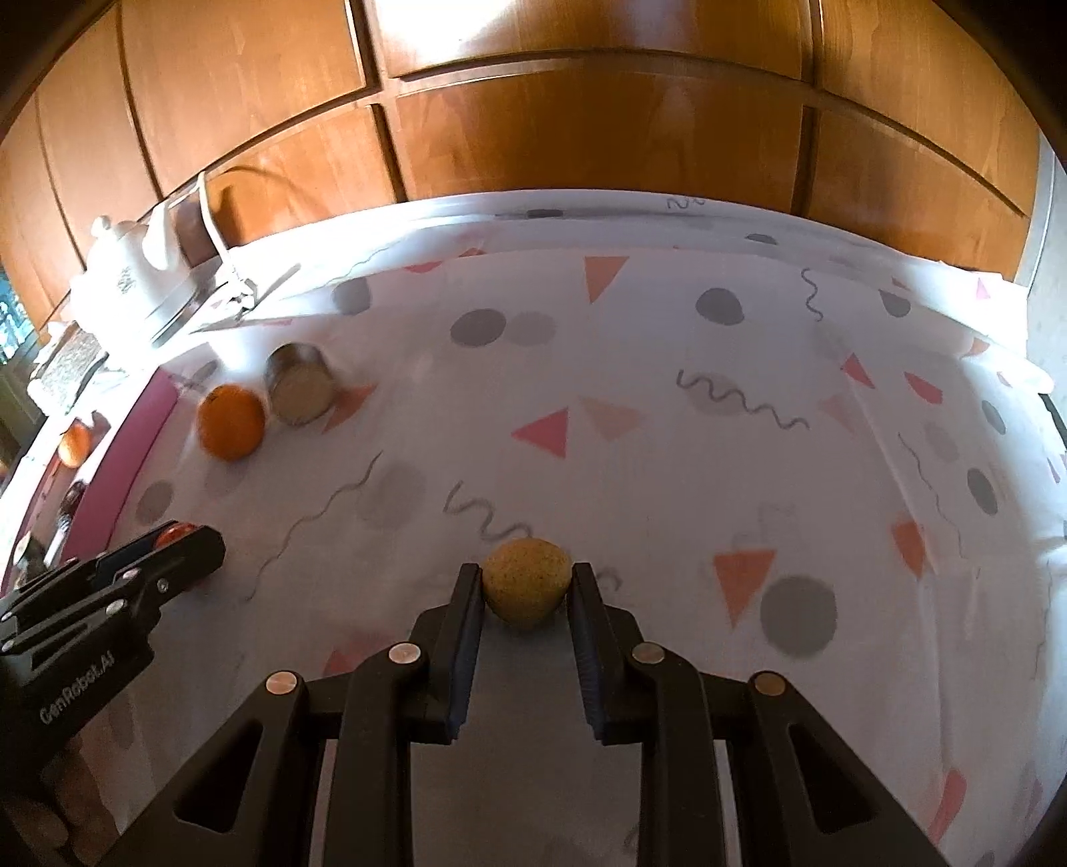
[request] Do you think the patterned cloth seen at 794,443 or the small tan round fruit seen at 527,573 is closer to the camera?
[reply] small tan round fruit
[request] Please work out how wide the small tan round fruit seen at 527,573 is. (in inches) Digits only.
[reply] 1.0
